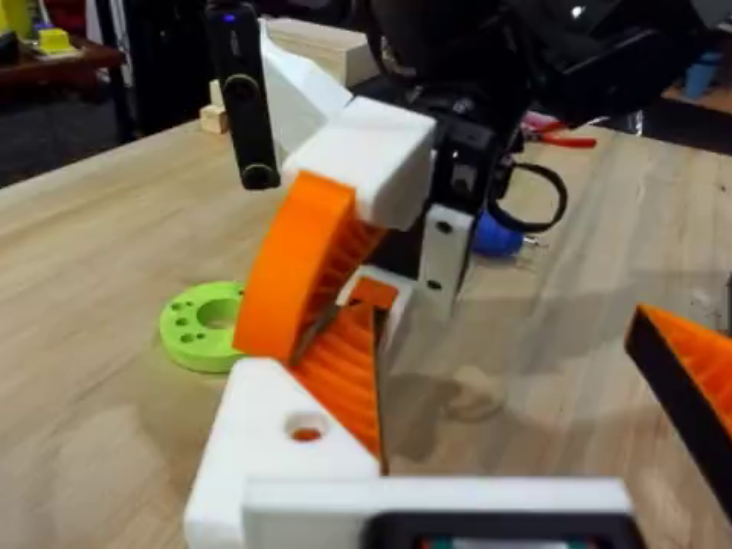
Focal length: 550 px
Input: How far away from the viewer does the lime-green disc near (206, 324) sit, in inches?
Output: 16.7in
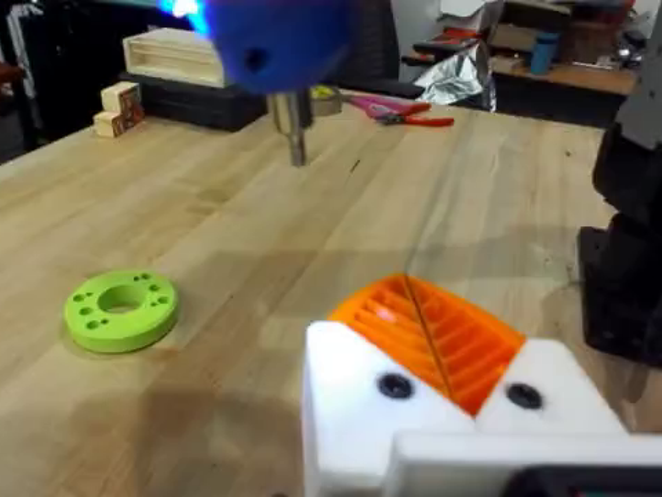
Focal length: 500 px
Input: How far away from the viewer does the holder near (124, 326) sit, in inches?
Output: 14.6in
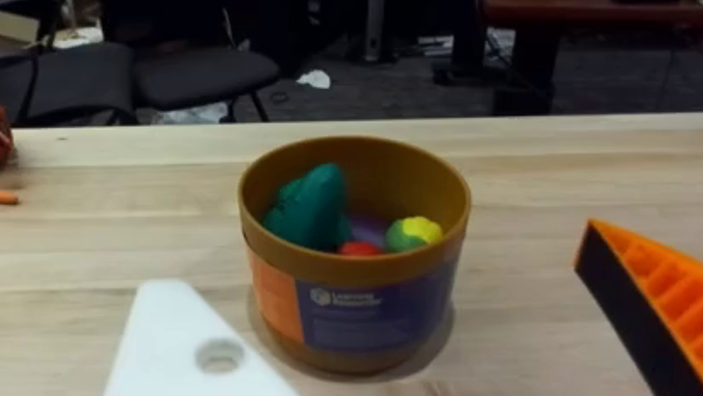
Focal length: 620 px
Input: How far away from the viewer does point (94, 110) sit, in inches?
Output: 60.2in
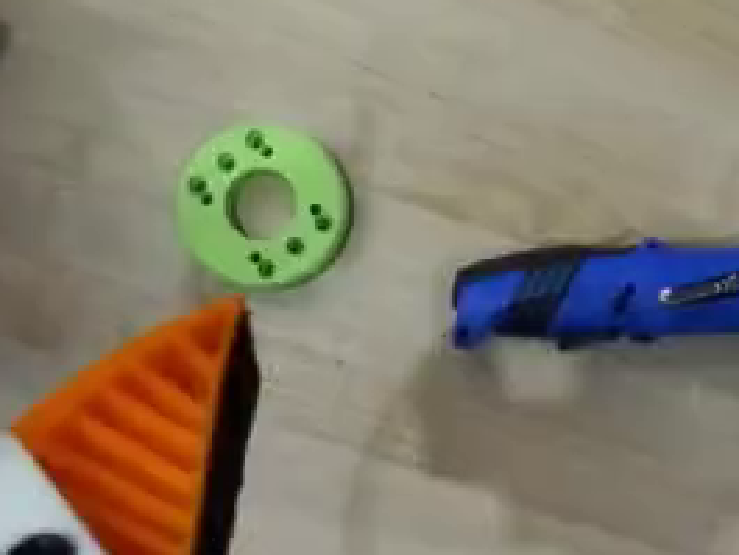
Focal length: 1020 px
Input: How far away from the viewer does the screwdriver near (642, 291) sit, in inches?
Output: 20.0in
